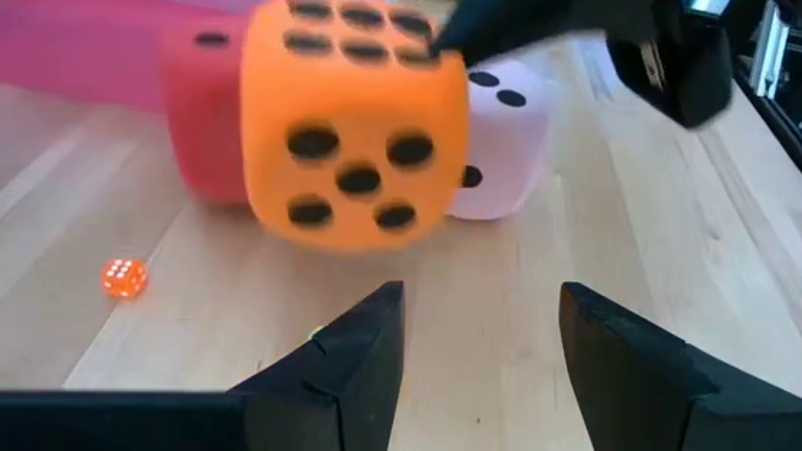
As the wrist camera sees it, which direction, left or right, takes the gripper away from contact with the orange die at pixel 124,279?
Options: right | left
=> right
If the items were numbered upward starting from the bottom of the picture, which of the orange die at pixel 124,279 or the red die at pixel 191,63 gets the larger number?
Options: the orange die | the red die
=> the red die
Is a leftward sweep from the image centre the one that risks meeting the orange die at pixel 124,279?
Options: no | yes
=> yes
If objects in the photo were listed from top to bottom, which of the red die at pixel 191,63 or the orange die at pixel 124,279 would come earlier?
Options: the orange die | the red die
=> the red die
